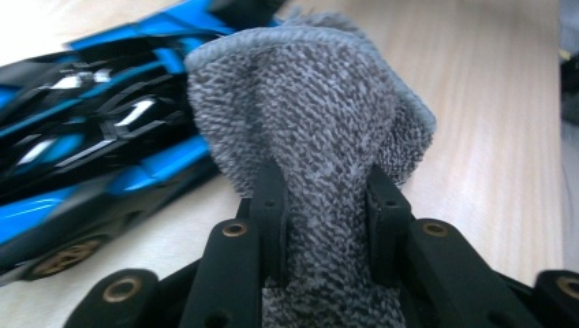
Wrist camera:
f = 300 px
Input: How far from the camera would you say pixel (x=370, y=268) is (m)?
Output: Approx. 0.074 m.
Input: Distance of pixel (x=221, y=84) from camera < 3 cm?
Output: No.
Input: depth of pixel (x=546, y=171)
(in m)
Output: Approx. 0.156 m.
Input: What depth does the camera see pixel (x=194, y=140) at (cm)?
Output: Approx. 10.5 cm.
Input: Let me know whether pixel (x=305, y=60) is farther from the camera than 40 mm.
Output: Yes.
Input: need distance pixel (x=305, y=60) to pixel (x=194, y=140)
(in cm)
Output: Approx. 5.0 cm.
